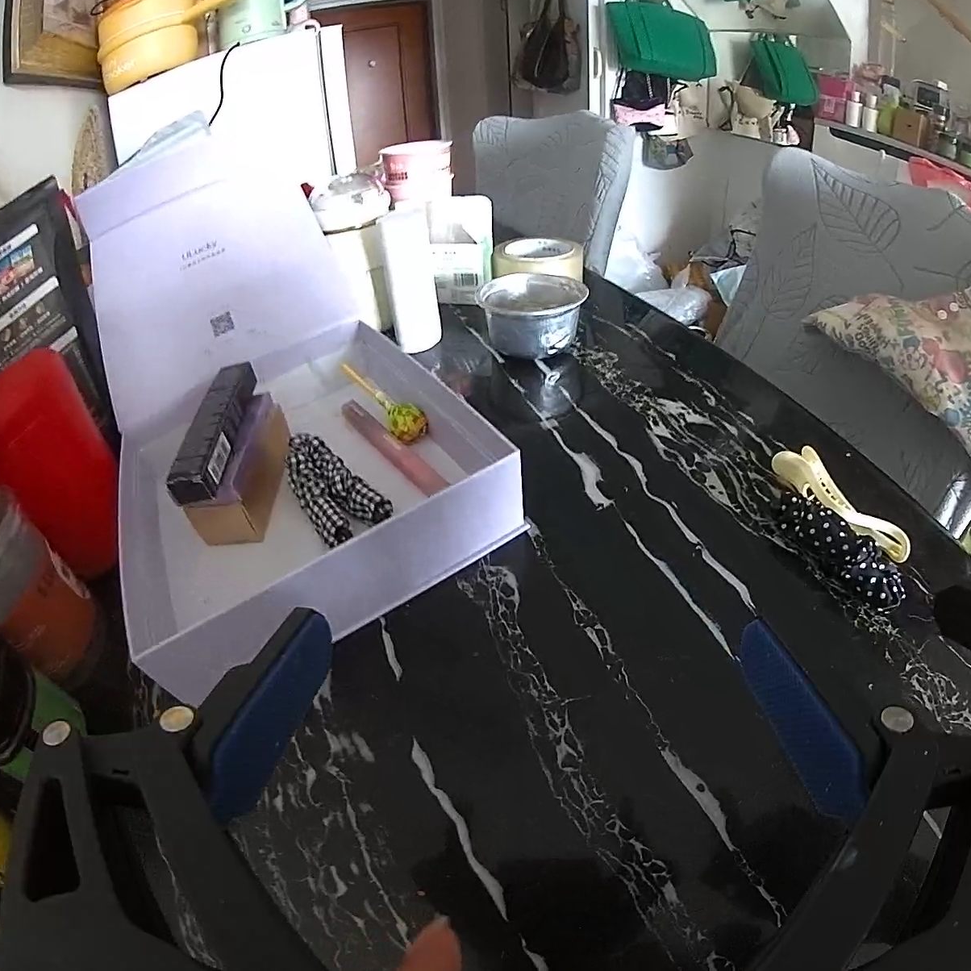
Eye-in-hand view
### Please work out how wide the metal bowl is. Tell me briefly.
About 78 mm.

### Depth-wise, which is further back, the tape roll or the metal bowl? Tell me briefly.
The tape roll is deeper.

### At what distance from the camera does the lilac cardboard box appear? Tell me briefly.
Estimated at 335 mm.

